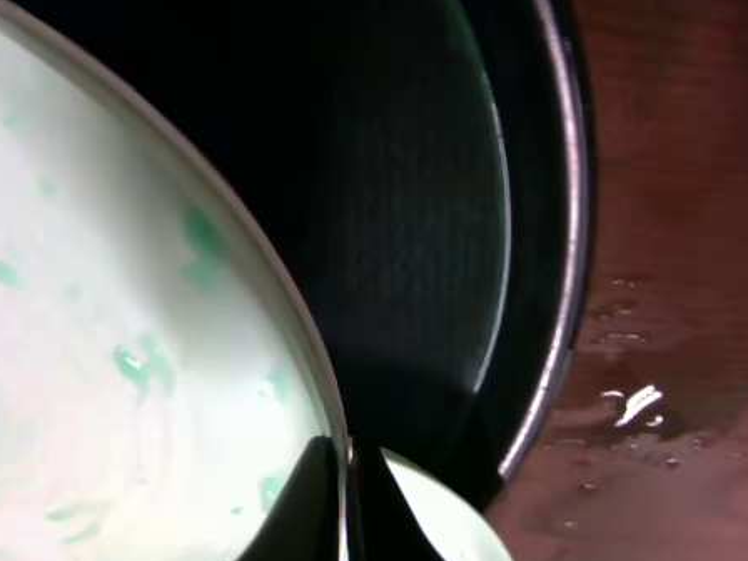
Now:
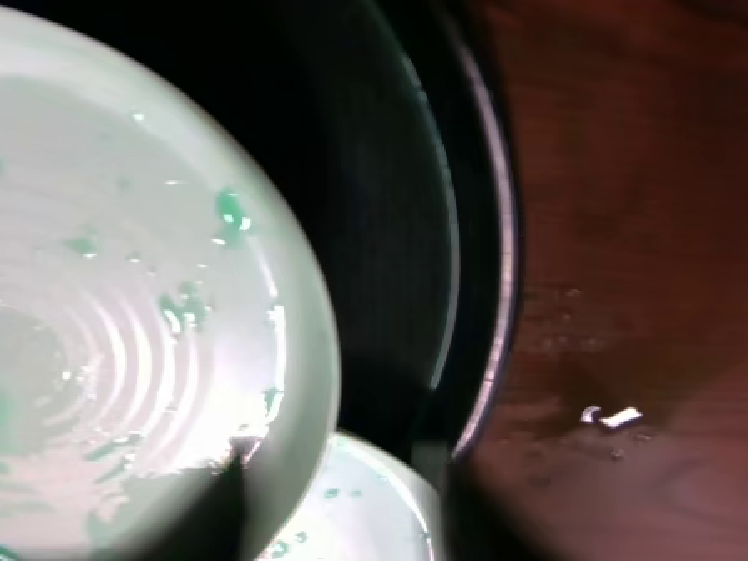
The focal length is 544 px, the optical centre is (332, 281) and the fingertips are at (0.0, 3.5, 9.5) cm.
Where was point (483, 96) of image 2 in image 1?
[556, 42]
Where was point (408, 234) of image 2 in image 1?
[451, 217]
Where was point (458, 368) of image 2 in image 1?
[505, 371]
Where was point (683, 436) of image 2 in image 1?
out of view
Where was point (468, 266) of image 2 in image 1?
[522, 254]
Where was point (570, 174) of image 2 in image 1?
[647, 147]
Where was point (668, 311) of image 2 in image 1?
[747, 304]
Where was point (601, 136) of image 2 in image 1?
[689, 97]
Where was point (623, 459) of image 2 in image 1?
[680, 467]
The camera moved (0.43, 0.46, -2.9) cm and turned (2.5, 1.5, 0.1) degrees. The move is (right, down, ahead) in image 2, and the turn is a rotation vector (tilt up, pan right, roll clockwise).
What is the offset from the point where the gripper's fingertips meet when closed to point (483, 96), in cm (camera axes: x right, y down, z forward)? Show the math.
In image 1: (556, 42)
Lens distortion: small
Without the rotation = (556, 42) rotated by (-2.5, -1.5, -0.1) degrees = (535, 72)
Disparity in x = 535 - 483 = 52 px
Pixels from centre = 535 - 332 = 203 px
Depth = (focal length * move right - pixels from centre * move ahead) / disparity = (544 * 0.43 - 203 * (-2.9)) / 52 = (233.92 - (-588.7)) / 52 = 822.62 / 52 = 15.8 cm
Right of the camera = (x - centre x) * depth / focal length = (483 - 332) * 15.8 / 544 = 4.4 cm
Down from the camera = (y - centre y) * depth / focal length = (96 - 281) * 15.8 / 544 = -5.4 cm
Offset = (right, down, depth) - fingertips = (4.4, -5.4, 15.8) - (0.0, 3.5, 9.5) = (4.4, -8.9, 6.3) cm
Between the fingers? no
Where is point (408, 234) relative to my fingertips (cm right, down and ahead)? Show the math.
In image 1: (451, 217)
Lens distortion: small
Without the rotation = (451, 217) rotated by (-2.5, -1.5, -0.1) degrees = (436, 241)
Disparity in x = 436 - 408 = 28 px
Pixels from centre = 436 - 332 = 104 px
Depth = (focal length * move right - pixels from centre * move ahead) / disparity = (544 * 0.43 - 104 * (-2.9)) / 28 = (233.92 - (-301.6)) / 28 = 535.52 / 28 = 19.1 cm
Right of the camera = (x - centre x) * depth / focal length = (408 - 332) * 19.1 / 544 = 2.7 cm
Down from the camera = (y - centre y) * depth / focal length = (234 - 281) * 19.1 / 544 = -1.7 cm
Offset = (right, down, depth) - fingertips = (2.7, -1.7, 19.1) - (0.0, 3.5, 9.5) = (2.7, -5.2, 9.6) cm
Between the fingers? no
